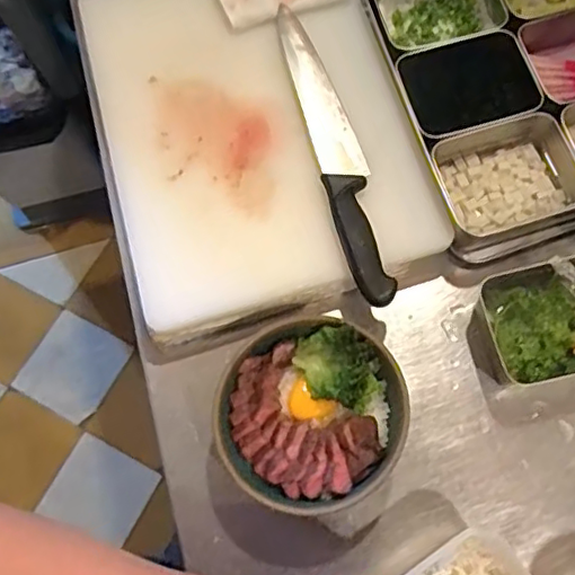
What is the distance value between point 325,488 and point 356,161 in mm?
308

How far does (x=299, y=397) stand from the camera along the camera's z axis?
0.566m

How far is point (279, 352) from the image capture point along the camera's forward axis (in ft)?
1.875

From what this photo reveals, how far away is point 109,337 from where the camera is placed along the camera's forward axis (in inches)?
62.23

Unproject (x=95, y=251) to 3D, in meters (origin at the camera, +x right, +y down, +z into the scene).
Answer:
(-0.485, -0.093, 1.668)

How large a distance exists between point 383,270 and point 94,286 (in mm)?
1164

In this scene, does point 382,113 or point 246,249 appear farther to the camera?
point 382,113

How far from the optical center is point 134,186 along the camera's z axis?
2.133 ft

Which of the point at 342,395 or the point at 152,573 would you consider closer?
the point at 152,573

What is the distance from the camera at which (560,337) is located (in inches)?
22.44

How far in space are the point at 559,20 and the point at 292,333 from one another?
48.1cm

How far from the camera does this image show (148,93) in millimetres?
681

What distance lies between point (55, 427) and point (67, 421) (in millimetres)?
29

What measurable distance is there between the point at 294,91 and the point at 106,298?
1056 millimetres

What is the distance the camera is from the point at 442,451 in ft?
1.959

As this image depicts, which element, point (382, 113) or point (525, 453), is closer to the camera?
point (525, 453)

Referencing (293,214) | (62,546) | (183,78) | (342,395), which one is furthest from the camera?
(183,78)

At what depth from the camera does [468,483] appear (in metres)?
0.588

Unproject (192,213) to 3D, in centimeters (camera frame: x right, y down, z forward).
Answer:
(-9.4, -7.4, 64.0)

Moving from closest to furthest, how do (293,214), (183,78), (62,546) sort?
(62,546) < (293,214) < (183,78)

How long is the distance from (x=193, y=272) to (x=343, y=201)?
0.521ft

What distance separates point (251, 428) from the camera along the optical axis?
0.562 metres

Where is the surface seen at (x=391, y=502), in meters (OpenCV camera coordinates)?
(0.095, 0.193, 0.586)
